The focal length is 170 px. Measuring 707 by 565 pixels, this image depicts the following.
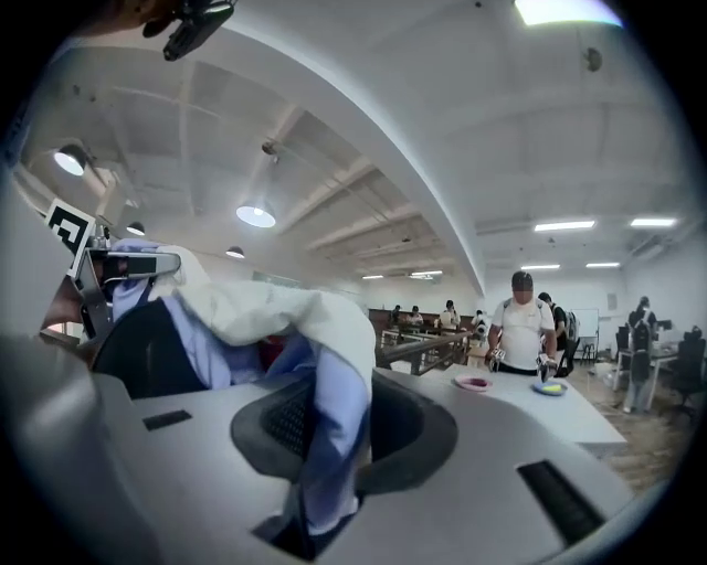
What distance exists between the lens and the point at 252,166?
263.0cm

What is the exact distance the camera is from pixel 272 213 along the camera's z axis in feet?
6.05

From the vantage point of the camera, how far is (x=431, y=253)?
5.75 metres

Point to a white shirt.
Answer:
[521,331]

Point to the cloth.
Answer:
(331, 408)

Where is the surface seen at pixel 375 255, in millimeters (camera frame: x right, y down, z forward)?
(925, -1144, 6220)

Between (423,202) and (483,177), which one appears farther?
(483,177)

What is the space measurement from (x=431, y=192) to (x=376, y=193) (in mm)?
2643

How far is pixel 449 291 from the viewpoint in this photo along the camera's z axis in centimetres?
596.5

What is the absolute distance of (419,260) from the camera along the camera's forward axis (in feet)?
20.39

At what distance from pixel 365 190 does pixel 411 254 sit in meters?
3.32

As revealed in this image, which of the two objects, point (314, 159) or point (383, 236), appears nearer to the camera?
point (314, 159)

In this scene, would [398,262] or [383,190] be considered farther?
[398,262]

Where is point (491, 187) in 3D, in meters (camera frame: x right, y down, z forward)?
(2.728, -1.921, 2.396)

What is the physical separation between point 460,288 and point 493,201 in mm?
3770

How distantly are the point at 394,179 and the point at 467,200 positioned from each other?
3.05 m

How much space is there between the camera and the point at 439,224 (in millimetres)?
1591

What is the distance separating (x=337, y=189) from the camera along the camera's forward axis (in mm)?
3228

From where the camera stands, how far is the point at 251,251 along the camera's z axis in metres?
5.47
